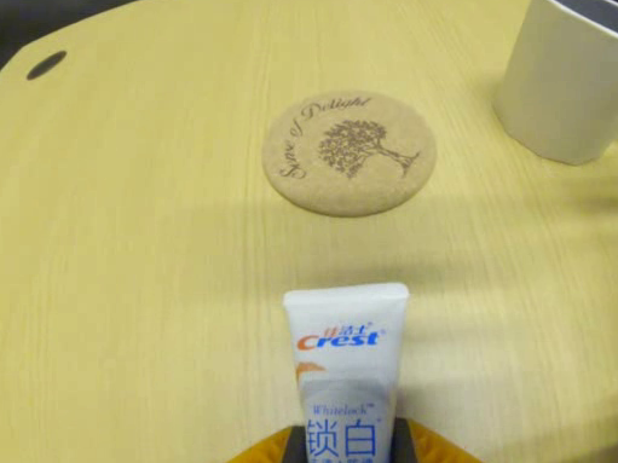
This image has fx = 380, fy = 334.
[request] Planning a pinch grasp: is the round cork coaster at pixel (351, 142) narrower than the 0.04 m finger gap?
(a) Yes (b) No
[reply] b
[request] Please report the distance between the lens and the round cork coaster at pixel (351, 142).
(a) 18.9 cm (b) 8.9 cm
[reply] a
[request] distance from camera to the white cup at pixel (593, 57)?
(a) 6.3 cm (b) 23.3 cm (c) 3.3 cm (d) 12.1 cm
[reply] d
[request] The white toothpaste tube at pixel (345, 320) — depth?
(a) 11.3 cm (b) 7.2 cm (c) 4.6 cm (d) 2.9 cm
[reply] a
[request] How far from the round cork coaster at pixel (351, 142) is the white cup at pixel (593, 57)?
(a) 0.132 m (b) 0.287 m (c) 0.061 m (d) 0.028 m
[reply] a
